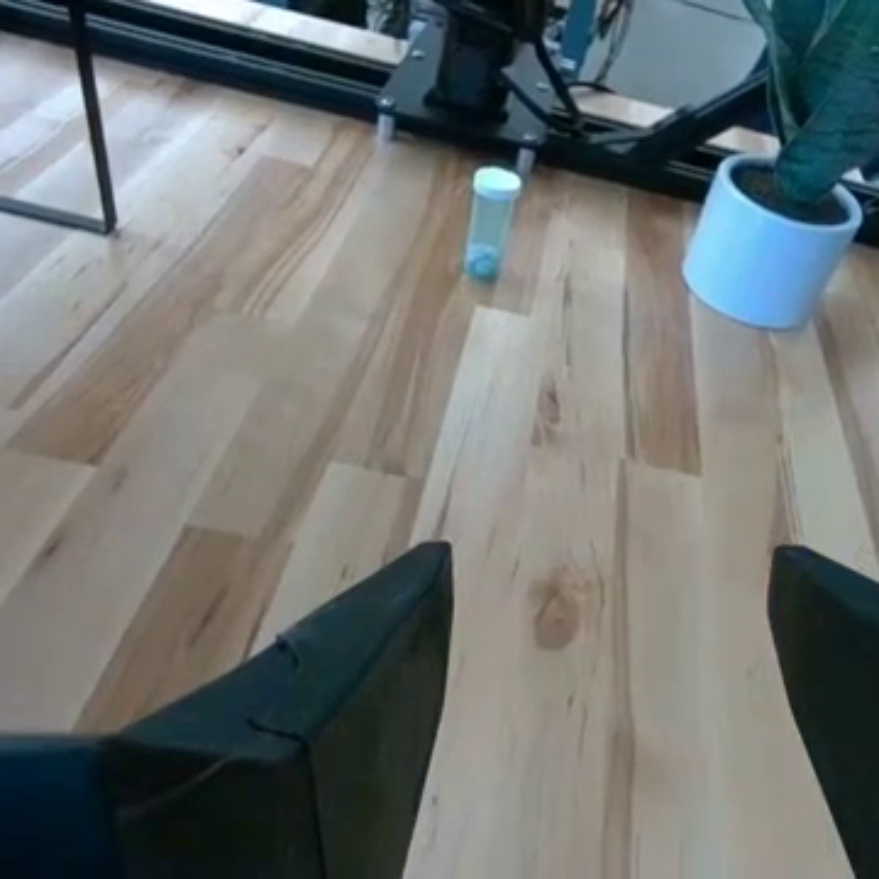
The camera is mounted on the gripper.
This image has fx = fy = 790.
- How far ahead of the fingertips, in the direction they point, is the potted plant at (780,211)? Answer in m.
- Approx. 0.41 m.
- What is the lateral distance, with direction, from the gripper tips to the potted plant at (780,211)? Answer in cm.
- Right: 13 cm.
